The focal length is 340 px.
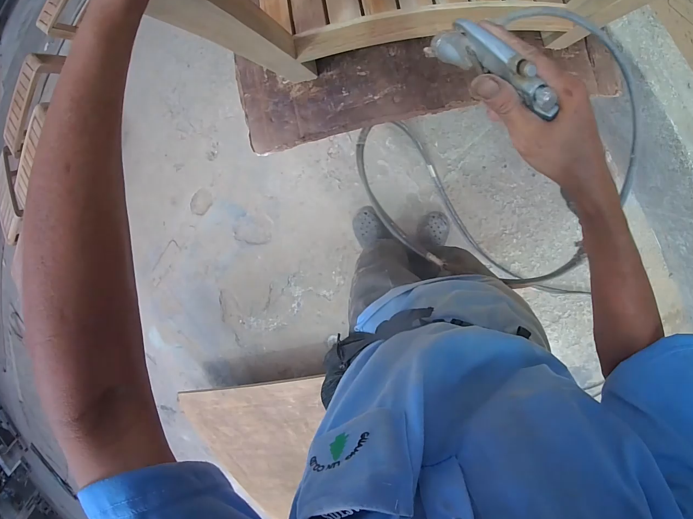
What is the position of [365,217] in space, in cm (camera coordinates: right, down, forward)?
(6.5, -15.0, 118.7)

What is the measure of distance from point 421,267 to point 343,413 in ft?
2.535

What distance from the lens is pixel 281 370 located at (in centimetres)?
149.8

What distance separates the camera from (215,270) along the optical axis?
1.401 m

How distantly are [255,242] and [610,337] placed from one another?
4.133 feet

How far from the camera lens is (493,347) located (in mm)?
325

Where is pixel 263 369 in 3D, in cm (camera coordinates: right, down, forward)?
(-40.9, 51.6, 150.8)

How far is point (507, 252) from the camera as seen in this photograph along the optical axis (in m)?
1.173

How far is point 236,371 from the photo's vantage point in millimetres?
1553

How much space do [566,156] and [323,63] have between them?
47.8 centimetres

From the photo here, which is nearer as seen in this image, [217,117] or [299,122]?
[299,122]

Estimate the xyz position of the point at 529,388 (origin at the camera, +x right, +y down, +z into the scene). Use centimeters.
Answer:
(15.7, 11.4, 24.5)

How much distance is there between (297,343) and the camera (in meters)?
1.449

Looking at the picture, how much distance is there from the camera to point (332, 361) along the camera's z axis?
559 mm

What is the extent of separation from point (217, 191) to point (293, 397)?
2.855 ft

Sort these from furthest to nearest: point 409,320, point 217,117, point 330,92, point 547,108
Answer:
point 217,117
point 330,92
point 409,320
point 547,108

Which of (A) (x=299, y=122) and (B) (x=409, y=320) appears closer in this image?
(B) (x=409, y=320)

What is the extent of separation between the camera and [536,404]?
0.725 feet

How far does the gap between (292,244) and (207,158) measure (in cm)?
51.8

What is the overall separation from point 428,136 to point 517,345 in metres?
0.934

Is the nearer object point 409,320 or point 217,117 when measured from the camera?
point 409,320

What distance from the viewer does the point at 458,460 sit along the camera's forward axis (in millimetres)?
192

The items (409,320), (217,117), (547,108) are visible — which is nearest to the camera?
(547,108)
